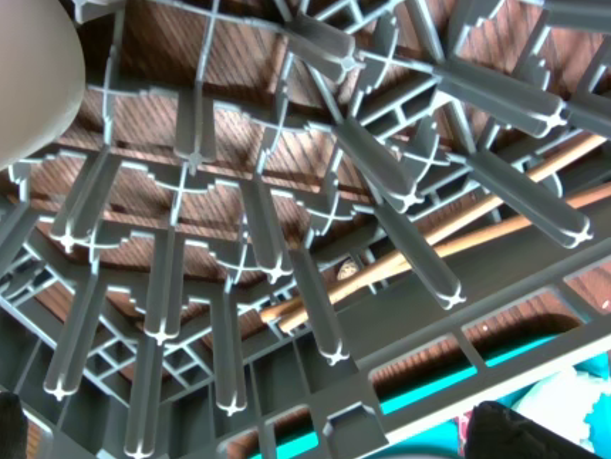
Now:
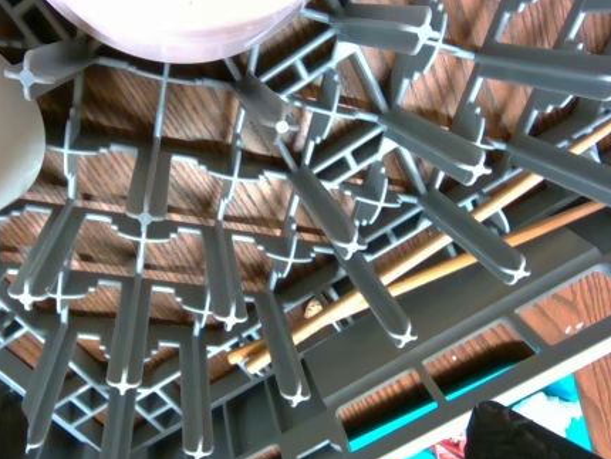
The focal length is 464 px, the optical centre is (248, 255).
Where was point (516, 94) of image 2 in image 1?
[581, 49]
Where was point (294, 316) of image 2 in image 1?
[326, 277]
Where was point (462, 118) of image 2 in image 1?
[523, 72]
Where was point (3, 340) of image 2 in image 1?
[33, 289]
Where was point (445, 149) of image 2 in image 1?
[513, 98]
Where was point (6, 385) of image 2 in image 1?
[34, 335]
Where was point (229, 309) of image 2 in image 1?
[275, 260]
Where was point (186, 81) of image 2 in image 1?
[236, 19]
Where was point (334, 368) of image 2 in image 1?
[367, 331]
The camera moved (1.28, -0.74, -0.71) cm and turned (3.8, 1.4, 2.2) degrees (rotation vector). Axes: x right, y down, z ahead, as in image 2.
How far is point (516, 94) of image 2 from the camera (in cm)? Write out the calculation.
In image 1: (581, 49)
Lens distortion: small
With the camera's turn undone = (581, 49) rotated by (-3.8, -1.4, -2.2) degrees = (548, 76)
Disparity in x = 548 - 516 = 32 px
Pixels from centre = 548 - 248 = 300 px
Depth = (focal length * move right - pixels from centre * move ahead) / disparity = (464 * 1.28 - 300 * (-0.71)) / 32 = (593.92 - (-213)) / 32 = 806.92 / 32 = 25.2 cm
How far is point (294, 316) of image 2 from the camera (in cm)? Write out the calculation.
In image 1: (326, 277)
Lens distortion: small
With the camera's turn undone = (326, 277) rotated by (-3.8, -1.4, -2.2) degrees = (316, 305)
Disparity in x = 316 - 294 = 22 px
Pixels from centre = 316 - 248 = 68 px
Depth = (focal length * move right - pixels from centre * move ahead) / disparity = (464 * 1.28 - 68 * (-0.71)) / 22 = (593.92 - (-48.28)) / 22 = 642.2 / 22 = 29.2 cm
